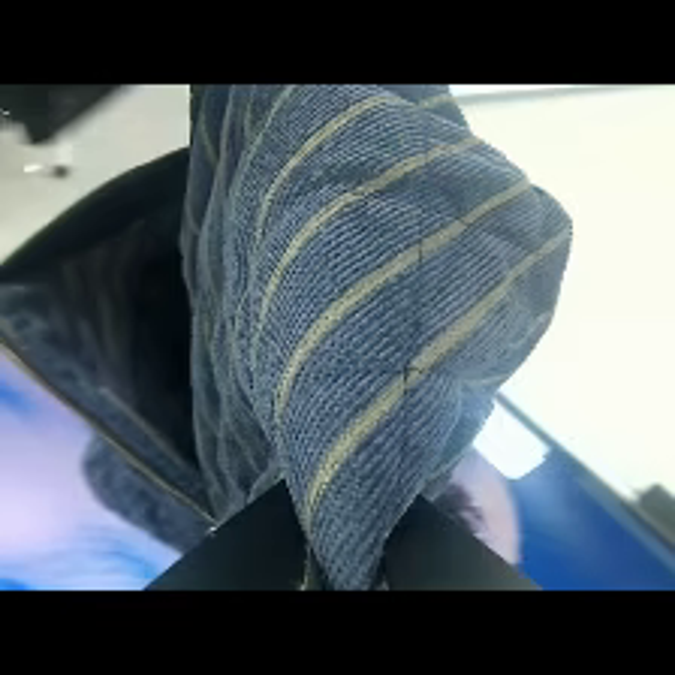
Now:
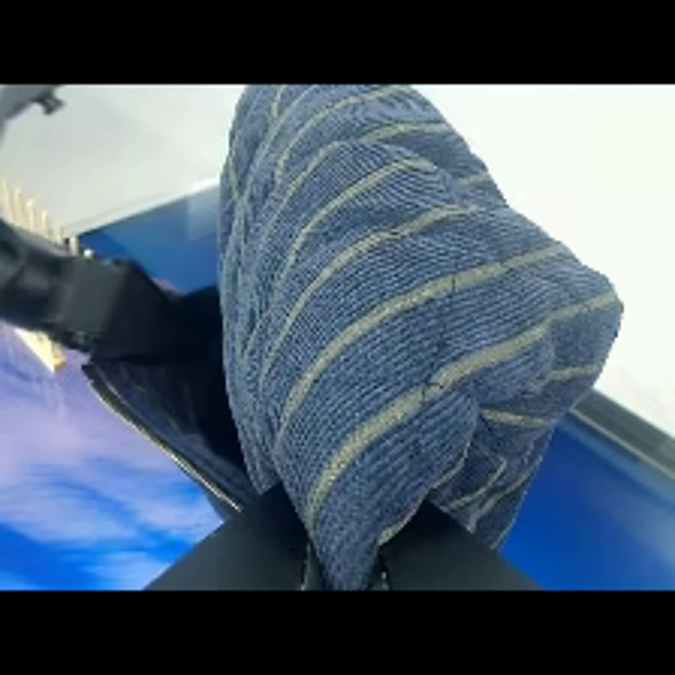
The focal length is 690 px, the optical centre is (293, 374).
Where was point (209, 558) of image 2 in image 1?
on the gripper
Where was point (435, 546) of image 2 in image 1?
on the gripper
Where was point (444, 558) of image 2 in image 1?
on the gripper
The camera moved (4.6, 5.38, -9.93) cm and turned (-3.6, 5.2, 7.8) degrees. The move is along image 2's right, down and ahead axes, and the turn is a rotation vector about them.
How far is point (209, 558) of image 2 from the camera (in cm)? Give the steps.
Same point in image 1: it moves with the camera, so can't triangulate
Depth by eye ~ 11.0 cm
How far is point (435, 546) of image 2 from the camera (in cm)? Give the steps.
Same point in image 1: it moves with the camera, so can't triangulate
Depth by eye ~ 11.6 cm
